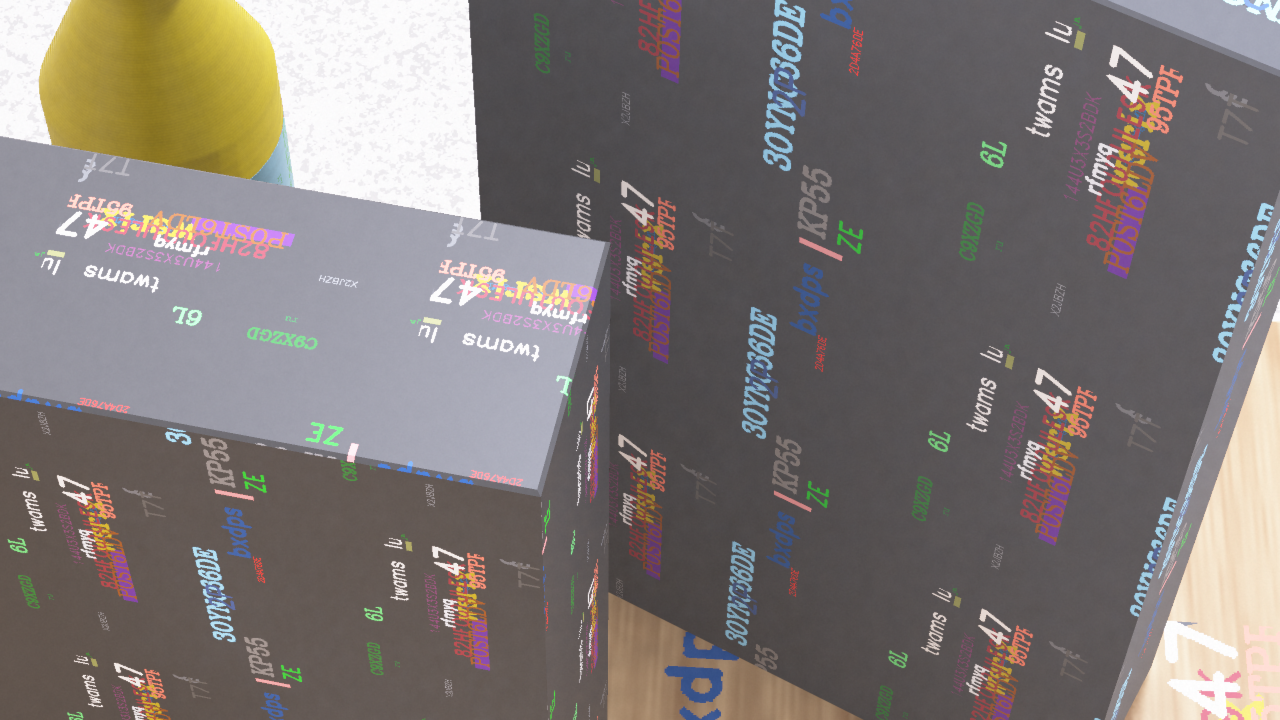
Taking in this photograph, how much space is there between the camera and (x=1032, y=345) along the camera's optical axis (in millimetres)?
579

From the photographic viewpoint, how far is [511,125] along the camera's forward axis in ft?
2.03

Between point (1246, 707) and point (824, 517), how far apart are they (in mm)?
154

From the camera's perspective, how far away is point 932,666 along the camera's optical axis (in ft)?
2.31

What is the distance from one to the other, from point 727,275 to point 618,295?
4.0 cm

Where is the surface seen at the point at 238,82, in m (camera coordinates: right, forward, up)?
(-0.103, 0.688, 0.071)

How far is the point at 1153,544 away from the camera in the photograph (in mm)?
611

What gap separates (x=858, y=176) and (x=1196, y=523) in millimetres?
165

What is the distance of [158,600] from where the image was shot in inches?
19.60

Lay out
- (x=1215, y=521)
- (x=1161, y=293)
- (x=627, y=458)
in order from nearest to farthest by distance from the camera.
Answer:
(x=1161, y=293) → (x=627, y=458) → (x=1215, y=521)

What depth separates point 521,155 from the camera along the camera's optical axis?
626 millimetres

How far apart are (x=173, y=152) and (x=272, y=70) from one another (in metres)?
0.04

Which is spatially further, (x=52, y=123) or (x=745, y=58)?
(x=52, y=123)

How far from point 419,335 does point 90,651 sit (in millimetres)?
112

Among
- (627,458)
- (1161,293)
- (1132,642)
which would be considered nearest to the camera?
(1161,293)

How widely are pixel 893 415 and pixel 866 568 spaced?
0.230 ft

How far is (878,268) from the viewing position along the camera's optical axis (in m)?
0.59

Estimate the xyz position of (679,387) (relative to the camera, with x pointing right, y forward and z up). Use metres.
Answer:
(0.010, 0.666, -0.007)

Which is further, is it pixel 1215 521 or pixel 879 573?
pixel 1215 521

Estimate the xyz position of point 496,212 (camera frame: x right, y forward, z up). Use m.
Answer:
(-0.035, 0.650, 0.036)

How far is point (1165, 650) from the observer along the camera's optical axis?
76.0cm

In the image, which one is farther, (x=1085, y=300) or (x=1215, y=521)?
(x=1215, y=521)

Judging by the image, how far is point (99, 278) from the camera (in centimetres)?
46.4
